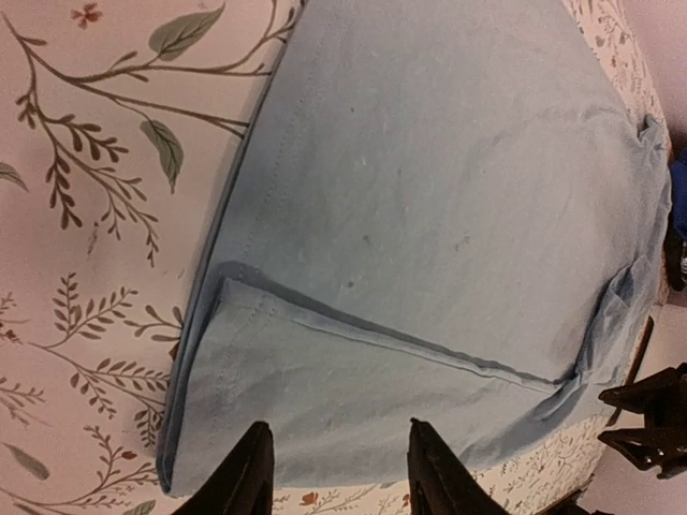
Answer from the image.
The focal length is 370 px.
> Should the TCP slide left or right to align with the pale blue cloth at (447, 201)?
(A) right
(B) left
A
